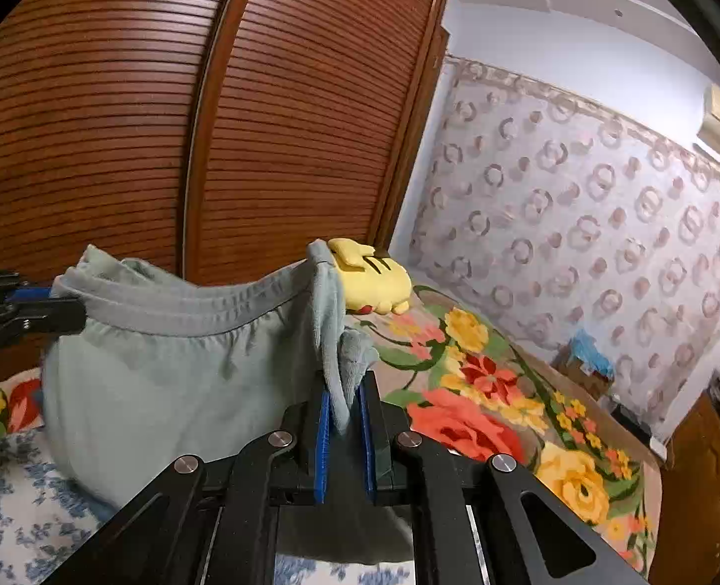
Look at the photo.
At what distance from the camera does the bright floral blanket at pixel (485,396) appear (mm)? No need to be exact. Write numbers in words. Eight hundred thirty-nine millimetres
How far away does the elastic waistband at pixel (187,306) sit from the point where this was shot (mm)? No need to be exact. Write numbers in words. One hundred eighty-one millimetres
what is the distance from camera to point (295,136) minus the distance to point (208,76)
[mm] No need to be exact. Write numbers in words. Two hundred forty-four millimetres
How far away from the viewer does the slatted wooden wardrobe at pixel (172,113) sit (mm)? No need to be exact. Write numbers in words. Four hundred eighty-six millimetres
